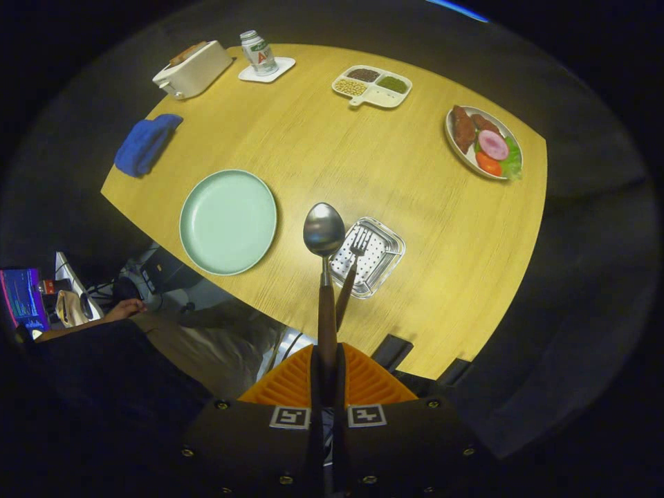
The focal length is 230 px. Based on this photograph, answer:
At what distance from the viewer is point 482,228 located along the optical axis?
351 mm

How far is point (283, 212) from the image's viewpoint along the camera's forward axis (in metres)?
0.389

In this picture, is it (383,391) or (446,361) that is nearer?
(383,391)

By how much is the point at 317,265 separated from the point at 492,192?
37.4cm

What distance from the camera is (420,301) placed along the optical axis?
36.5cm

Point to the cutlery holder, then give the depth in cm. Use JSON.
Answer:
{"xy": [370, 256], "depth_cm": 36.4}

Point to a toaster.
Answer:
[192,69]

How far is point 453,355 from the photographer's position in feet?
1.165

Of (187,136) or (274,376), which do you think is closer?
(274,376)

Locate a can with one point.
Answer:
[259,52]

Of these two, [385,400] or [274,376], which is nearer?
[385,400]

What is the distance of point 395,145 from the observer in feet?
1.203

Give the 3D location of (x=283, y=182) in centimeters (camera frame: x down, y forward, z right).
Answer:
(-13.7, 38.8, -8.6)

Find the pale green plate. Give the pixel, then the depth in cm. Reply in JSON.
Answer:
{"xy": [227, 222], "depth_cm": 38.9}

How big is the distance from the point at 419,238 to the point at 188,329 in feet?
1.646

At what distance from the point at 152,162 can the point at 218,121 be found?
0.206 metres

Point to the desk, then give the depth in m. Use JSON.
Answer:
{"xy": [310, 149], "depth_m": 0.382}

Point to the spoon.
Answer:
(325,232)

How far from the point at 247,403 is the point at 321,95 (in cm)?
54.8

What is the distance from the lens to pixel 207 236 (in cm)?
38.9

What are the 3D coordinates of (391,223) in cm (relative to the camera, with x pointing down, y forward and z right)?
(-5.0, 37.0, 9.9)

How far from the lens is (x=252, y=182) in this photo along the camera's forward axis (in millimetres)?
377

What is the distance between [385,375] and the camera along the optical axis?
96mm
